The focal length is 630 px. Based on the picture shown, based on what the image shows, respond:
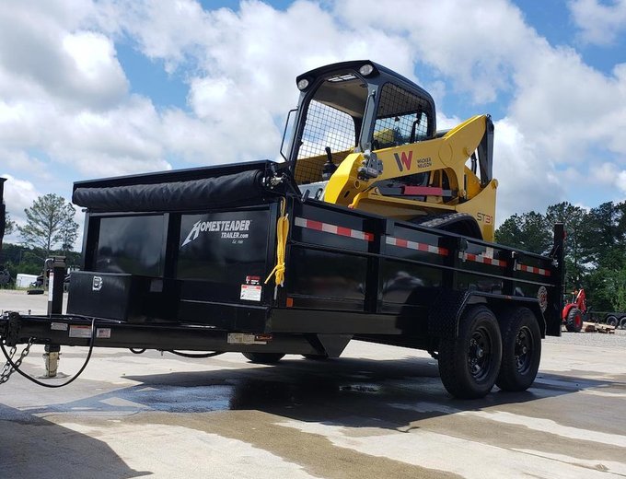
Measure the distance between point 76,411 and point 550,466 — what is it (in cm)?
383

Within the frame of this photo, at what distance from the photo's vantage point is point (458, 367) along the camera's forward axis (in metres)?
6.80

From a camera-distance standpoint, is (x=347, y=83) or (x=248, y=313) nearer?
(x=248, y=313)

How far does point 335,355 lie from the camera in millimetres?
6023

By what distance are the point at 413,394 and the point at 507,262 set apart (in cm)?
224

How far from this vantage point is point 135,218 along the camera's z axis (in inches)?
252

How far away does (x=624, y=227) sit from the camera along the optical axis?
73250mm

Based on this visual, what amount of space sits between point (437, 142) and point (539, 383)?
3.87 meters

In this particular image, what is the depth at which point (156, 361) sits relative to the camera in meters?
9.14

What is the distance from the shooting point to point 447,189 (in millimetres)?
8383

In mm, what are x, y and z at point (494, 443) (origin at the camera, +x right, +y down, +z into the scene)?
(1468, 1646, 5062)

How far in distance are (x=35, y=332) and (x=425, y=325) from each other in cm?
418

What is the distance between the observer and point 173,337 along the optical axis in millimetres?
5137

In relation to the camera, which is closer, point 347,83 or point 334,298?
point 334,298

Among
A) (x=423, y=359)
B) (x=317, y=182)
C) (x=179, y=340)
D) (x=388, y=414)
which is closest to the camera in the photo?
(x=179, y=340)

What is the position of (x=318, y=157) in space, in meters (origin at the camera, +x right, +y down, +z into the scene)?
(0.07, -1.06, 8.16)

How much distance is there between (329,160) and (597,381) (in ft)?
18.5

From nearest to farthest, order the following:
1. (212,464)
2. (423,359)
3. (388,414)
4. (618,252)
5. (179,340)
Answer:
1. (212,464)
2. (179,340)
3. (388,414)
4. (423,359)
5. (618,252)

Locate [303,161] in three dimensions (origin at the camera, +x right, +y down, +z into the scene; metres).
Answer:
(-0.13, -1.01, 8.16)

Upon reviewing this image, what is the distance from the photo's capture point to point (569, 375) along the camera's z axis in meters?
10.4

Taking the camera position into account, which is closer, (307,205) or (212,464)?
(212,464)

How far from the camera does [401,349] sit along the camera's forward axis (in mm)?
13664

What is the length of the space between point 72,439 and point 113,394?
1.81 metres
